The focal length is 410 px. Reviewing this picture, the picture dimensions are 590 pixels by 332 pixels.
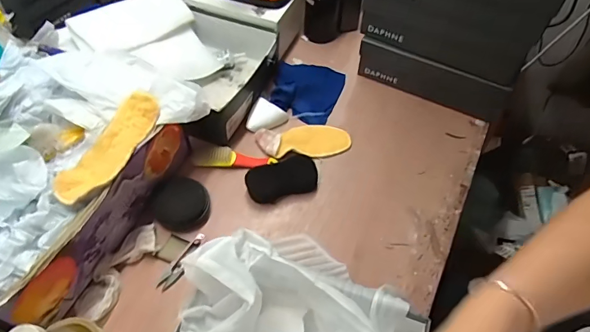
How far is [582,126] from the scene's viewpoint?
1121 mm

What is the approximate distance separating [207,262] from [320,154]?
1.173 ft

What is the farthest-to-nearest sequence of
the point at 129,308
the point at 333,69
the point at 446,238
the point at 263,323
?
the point at 333,69 > the point at 446,238 > the point at 129,308 > the point at 263,323

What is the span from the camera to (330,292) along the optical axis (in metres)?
0.482

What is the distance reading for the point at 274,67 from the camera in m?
0.845

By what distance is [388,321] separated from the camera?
0.510m

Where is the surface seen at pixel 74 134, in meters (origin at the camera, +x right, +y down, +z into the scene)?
(-0.345, -0.049, 0.633)

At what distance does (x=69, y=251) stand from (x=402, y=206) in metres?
0.528

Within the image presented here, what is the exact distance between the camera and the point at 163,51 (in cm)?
83.3

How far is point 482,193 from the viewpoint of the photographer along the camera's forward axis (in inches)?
44.33

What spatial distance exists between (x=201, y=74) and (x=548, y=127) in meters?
0.914

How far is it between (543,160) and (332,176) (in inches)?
30.63

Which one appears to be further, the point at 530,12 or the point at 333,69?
the point at 333,69

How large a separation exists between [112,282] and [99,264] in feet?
0.128

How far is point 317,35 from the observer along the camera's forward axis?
3.442 feet

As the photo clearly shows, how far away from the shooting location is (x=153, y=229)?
670 millimetres

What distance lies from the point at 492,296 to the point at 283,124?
1.878ft

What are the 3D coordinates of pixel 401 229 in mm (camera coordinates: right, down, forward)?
(179, 106, 693)

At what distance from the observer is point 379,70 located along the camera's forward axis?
87.7 cm

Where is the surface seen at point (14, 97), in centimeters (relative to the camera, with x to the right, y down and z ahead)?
(-42.5, -10.3, 61.3)

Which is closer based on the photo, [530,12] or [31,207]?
[31,207]

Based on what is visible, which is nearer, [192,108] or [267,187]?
[192,108]

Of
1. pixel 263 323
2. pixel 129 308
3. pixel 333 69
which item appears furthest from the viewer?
pixel 333 69
